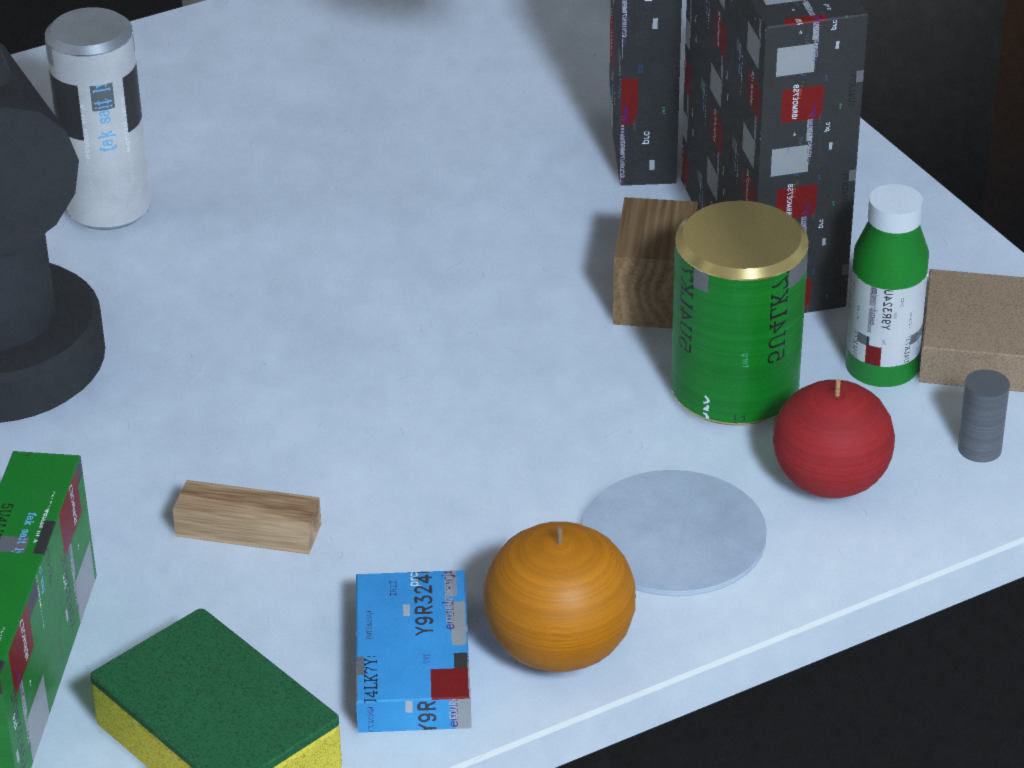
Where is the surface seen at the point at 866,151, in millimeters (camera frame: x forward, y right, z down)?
(1855, 229, -151)

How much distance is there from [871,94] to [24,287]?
1.53m

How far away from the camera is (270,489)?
159.4 cm

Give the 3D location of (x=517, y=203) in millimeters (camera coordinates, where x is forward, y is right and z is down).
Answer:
(1812, 3, -114)

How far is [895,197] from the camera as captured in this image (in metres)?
1.61

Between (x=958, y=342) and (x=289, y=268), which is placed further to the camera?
(x=289, y=268)

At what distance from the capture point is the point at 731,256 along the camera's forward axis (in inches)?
62.01

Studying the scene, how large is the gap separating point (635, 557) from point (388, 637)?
154mm

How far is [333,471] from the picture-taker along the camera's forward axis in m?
1.60

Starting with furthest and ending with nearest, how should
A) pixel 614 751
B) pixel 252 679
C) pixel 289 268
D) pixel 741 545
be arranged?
1. pixel 614 751
2. pixel 289 268
3. pixel 741 545
4. pixel 252 679

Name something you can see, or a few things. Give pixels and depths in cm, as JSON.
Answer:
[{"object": "cylinder", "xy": [983, 415], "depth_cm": 158.5}, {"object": "sponge", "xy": [211, 703], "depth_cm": 141.0}]

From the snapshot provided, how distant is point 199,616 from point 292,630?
6.3cm

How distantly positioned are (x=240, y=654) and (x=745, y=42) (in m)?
0.47

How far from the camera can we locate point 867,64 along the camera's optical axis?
297.3cm

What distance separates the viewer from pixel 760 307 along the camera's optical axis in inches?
62.14

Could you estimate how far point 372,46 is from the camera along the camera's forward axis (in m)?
1.96

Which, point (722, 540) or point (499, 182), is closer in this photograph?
point (722, 540)

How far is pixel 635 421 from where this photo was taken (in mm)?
1638
